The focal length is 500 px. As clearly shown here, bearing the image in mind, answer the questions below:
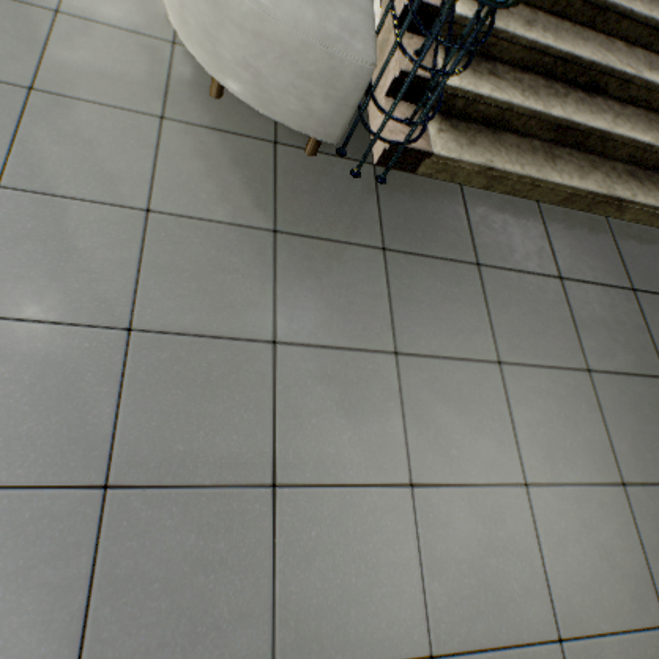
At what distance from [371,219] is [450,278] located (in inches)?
17.8

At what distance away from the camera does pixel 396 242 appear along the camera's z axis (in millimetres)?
2284

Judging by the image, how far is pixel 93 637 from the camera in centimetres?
138

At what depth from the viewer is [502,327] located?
7.51 feet

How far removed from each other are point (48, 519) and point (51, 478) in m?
0.11

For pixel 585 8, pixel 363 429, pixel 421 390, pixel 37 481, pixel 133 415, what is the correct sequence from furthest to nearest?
pixel 585 8, pixel 421 390, pixel 363 429, pixel 133 415, pixel 37 481

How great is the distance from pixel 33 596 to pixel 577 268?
264 centimetres

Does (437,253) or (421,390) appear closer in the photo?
(421,390)

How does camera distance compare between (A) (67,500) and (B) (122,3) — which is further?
(B) (122,3)

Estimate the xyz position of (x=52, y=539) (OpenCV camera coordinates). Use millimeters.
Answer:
(-748, 563, 1426)

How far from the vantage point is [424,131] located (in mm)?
2217

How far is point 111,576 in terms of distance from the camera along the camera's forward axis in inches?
56.7

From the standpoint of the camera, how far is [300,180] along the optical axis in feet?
7.35

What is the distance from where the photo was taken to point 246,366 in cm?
181

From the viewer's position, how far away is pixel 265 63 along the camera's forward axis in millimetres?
1898

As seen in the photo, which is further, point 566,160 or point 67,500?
point 566,160

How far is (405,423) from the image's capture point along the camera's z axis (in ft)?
6.33

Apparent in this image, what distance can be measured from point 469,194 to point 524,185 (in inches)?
12.6

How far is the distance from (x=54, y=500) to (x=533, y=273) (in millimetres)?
2213

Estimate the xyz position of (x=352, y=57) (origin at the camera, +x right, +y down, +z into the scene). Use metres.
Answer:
(0.09, -1.03, 1.82)

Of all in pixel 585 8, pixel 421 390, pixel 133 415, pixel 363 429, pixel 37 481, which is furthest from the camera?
pixel 585 8

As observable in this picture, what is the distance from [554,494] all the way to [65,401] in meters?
1.80

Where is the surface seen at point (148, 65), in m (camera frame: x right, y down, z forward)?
(-0.82, -1.21, 2.22)
